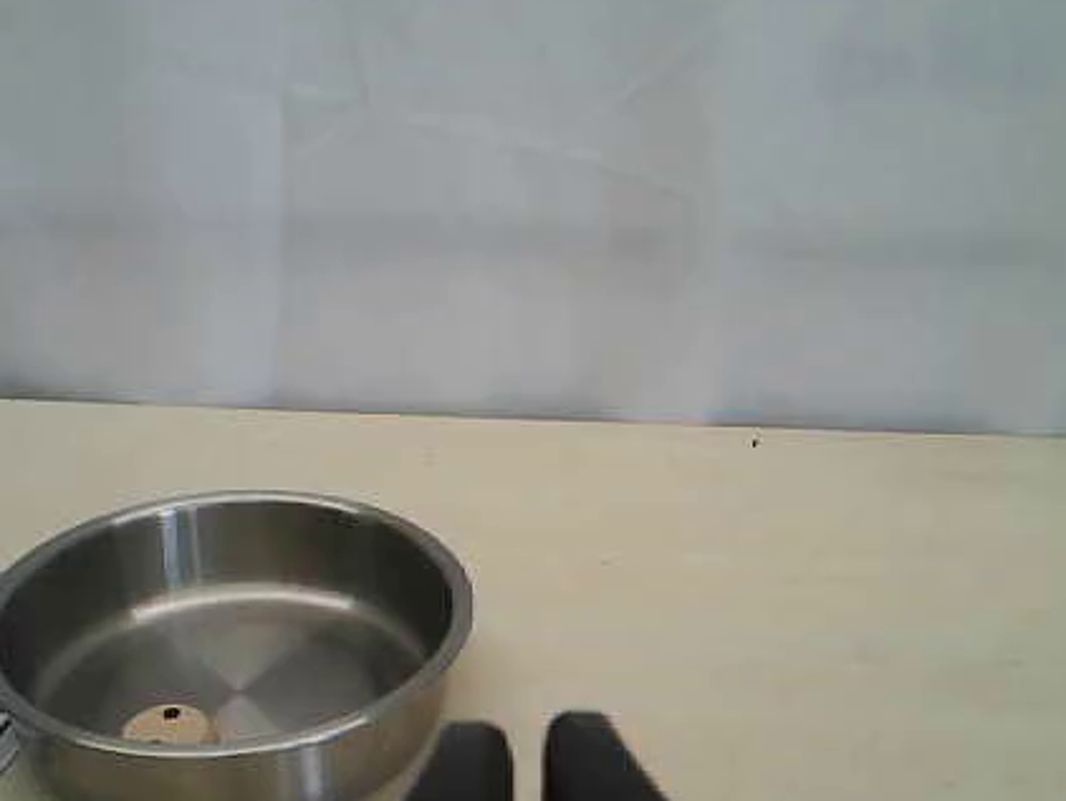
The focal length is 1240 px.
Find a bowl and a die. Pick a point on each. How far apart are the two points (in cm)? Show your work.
Bowl: pixel (256, 776), depth ≈ 39.1 cm
Die: pixel (170, 721), depth ≈ 42.0 cm
Offset across the image ≈ 3.6 cm
Depth offset = 42.0 − 39.1 = 2.9 cm
Total distance = √(offset across the image² + depth offset²) = √(3.6² + 2.9²) = 4.6 cm
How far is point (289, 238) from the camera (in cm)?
68.0
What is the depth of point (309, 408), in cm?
73.0
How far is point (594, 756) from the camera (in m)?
0.11
